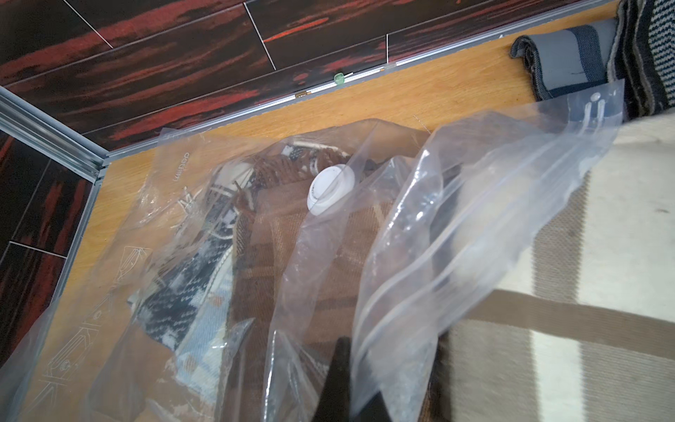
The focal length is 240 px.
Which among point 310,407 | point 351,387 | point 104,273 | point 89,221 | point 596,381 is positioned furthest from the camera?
point 89,221

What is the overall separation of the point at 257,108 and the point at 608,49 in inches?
22.03

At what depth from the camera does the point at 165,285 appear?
0.270 metres

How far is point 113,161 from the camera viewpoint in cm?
48.3

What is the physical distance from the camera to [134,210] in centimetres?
40.8

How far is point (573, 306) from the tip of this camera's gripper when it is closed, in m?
0.114

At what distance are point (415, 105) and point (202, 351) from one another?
1.389 feet

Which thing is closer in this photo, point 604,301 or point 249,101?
point 604,301

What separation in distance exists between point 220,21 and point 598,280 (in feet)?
1.662

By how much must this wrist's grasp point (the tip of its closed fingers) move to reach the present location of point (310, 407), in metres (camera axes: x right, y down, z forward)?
(-0.020, 0.065, 0.053)

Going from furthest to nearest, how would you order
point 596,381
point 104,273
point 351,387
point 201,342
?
point 104,273
point 201,342
point 596,381
point 351,387

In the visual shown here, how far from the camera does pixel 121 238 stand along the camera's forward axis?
0.386m

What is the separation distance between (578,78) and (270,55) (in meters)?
0.482

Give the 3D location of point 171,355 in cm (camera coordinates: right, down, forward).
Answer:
(-16.6, 13.2, 23.0)

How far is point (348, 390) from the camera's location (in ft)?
0.219

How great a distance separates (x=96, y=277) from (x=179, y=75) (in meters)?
0.340

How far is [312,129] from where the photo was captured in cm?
41.8

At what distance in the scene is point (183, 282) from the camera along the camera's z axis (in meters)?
0.261

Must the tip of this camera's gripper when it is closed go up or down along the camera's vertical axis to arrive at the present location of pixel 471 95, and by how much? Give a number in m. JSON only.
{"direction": "up", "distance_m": 0.229}

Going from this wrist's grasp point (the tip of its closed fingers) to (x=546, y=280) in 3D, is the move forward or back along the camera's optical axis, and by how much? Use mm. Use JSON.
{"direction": "forward", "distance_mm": 24}

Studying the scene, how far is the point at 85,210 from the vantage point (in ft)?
1.529

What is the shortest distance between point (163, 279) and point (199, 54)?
1.138 ft

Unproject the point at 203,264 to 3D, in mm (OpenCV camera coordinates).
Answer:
(-154, 56, 263)

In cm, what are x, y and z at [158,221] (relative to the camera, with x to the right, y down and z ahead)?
(-29.9, 1.5, 38.2)

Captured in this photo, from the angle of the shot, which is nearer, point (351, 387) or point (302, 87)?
point (351, 387)

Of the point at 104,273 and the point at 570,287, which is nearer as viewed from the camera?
the point at 570,287

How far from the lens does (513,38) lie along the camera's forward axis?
424mm
